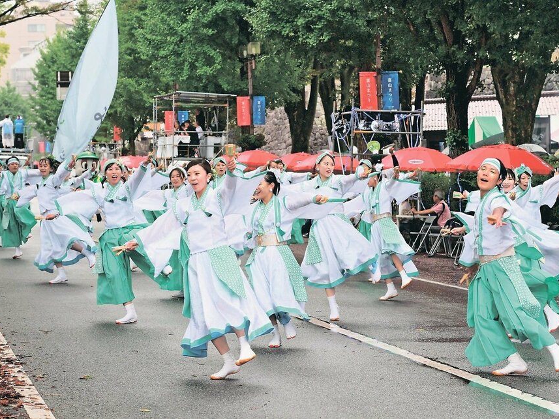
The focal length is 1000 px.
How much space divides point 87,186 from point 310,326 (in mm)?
4905

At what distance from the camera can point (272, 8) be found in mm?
27174

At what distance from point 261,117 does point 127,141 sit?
29.9 metres

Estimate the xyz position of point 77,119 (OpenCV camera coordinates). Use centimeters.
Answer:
(-265, -118, 1321)

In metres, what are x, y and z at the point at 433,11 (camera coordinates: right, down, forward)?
(3.06, -3.94, 19.93)

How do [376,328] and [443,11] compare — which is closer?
[376,328]

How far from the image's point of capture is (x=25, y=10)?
52.5 ft

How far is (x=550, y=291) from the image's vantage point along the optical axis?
897 centimetres

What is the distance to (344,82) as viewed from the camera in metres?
36.4

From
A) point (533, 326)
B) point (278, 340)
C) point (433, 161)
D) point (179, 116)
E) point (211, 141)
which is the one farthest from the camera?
point (179, 116)

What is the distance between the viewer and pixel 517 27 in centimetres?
1644

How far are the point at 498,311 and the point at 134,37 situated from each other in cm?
4027

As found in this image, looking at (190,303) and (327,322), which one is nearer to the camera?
(190,303)

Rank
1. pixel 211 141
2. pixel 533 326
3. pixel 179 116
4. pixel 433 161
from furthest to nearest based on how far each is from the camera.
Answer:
pixel 179 116 > pixel 211 141 > pixel 433 161 > pixel 533 326

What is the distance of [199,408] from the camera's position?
6.74 metres

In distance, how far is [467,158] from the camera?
18.2m

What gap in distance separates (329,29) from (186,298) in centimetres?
1960

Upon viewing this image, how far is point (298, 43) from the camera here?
27.8 meters

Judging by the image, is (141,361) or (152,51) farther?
(152,51)

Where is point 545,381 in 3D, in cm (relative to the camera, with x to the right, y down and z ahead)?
(201, 130, 759)

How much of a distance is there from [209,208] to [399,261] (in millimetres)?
5862

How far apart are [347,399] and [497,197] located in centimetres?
217

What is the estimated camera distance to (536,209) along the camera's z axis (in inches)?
514
